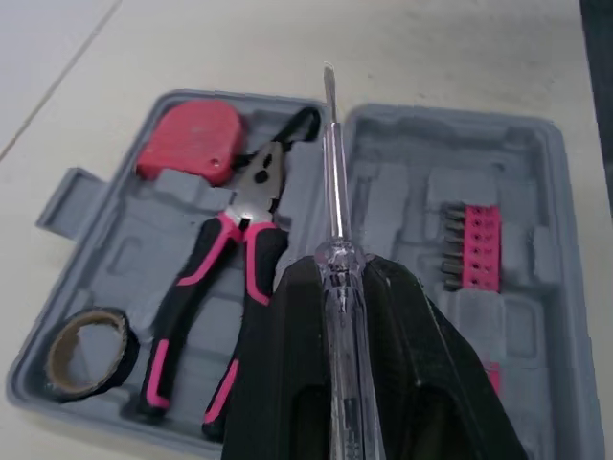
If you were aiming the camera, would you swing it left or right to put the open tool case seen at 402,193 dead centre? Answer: Right.
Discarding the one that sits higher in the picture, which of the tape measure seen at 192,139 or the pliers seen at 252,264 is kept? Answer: The pliers.
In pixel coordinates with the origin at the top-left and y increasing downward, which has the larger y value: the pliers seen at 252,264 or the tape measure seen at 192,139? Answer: The pliers.
